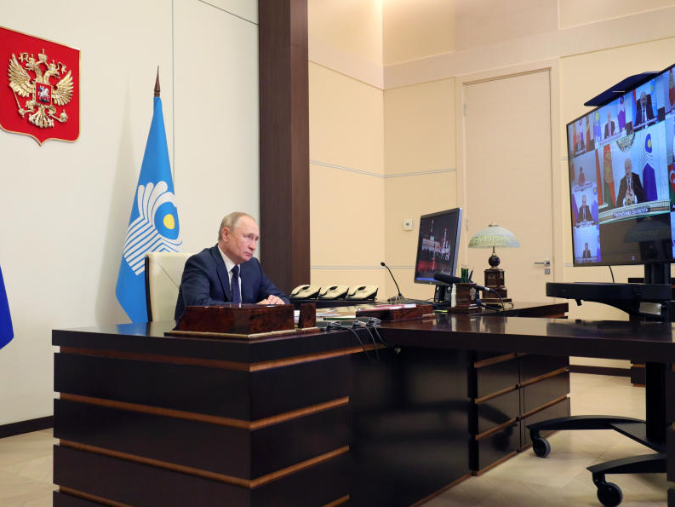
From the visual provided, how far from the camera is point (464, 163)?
6.58 metres

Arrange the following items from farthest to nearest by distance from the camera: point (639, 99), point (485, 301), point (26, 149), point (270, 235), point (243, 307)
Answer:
point (270, 235)
point (26, 149)
point (485, 301)
point (639, 99)
point (243, 307)

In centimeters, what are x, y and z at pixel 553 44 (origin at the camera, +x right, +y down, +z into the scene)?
(196, -189, 609)

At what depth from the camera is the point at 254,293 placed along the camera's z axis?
3.21 meters

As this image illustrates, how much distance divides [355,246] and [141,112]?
266cm

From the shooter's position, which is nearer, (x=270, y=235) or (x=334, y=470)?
(x=334, y=470)

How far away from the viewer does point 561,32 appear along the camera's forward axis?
6056 mm

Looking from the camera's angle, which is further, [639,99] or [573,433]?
[573,433]

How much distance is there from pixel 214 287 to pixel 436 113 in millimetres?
4357

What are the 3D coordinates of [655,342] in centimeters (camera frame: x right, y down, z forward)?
(79, 22, 166)

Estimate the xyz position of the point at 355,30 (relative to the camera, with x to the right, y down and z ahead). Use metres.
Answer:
(0.18, -2.23, 6.69)

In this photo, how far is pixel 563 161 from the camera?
19.8 ft

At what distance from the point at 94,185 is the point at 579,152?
117 inches

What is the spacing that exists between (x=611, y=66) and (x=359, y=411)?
4731 millimetres

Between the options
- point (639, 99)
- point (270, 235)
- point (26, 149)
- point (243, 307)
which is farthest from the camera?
point (270, 235)

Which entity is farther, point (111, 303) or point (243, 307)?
point (111, 303)

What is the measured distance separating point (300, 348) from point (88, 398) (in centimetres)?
79

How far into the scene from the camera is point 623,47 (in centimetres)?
573

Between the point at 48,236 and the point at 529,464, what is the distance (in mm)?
3017

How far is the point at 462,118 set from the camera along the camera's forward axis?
6.59 metres

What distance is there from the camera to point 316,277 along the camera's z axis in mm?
6076

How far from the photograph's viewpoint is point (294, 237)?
5416 millimetres

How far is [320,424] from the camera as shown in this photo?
6.71 ft
